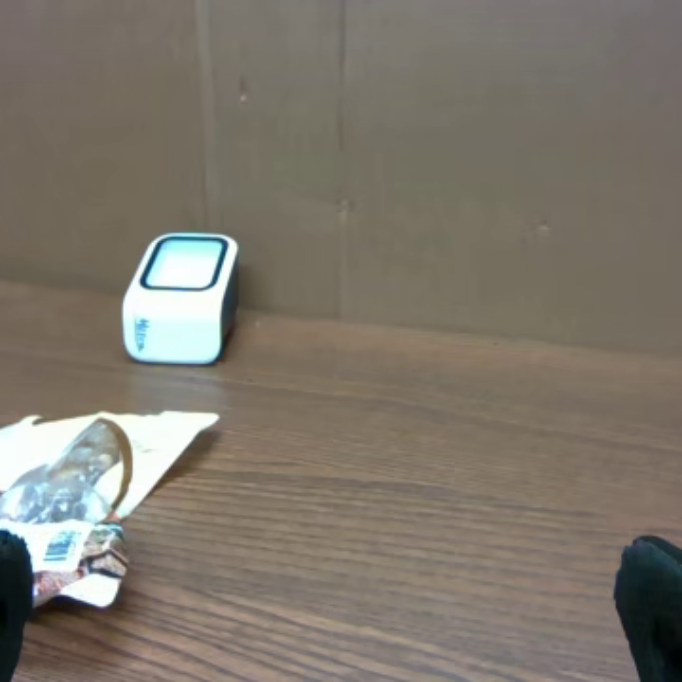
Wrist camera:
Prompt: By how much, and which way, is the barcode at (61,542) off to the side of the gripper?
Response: left by 134 mm

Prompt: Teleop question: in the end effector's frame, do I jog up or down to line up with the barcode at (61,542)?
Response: down

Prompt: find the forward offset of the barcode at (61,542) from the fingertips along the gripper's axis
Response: 162 mm

